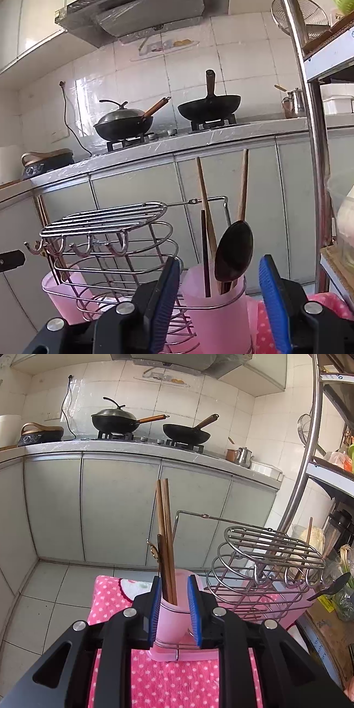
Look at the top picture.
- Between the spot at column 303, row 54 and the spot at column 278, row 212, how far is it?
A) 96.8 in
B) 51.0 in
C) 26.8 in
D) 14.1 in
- C
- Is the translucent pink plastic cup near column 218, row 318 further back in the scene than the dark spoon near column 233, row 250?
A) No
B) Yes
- B
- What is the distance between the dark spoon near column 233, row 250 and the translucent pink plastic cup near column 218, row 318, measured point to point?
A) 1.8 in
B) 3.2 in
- B
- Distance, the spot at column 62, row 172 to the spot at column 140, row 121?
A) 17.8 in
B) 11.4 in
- A
